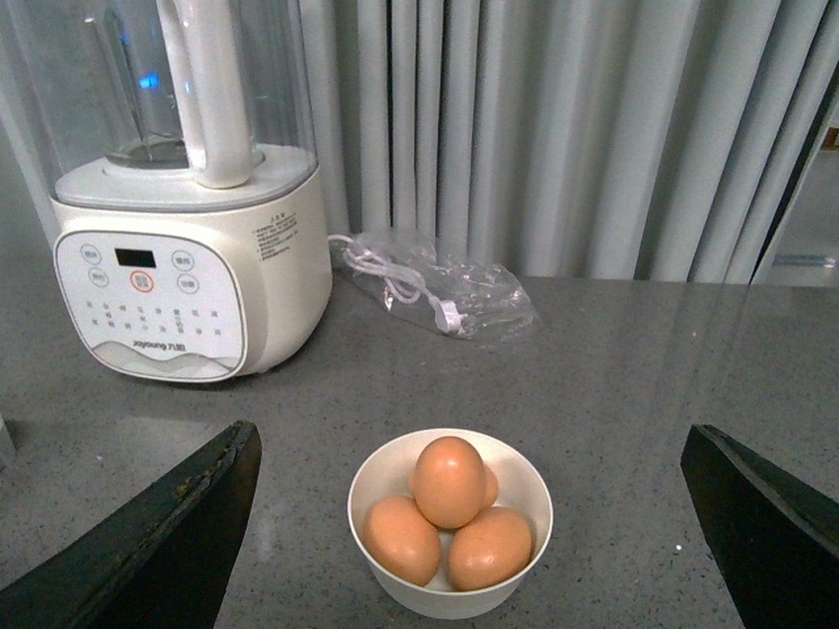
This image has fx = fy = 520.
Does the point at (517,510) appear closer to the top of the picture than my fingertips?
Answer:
no
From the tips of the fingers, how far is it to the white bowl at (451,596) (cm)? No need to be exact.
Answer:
around 20 centimeters
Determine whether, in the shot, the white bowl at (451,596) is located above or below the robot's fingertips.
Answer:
below
